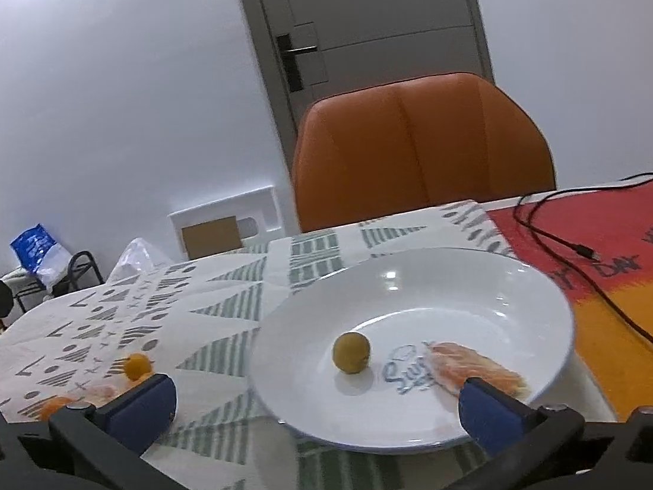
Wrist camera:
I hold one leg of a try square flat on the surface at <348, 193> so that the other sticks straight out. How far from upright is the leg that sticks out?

67°.

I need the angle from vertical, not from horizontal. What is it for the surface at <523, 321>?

49°.

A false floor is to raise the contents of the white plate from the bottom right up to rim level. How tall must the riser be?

3.4 cm.

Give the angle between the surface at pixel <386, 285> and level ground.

40°.

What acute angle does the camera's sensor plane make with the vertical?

22°.

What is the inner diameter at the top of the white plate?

19.3 cm.

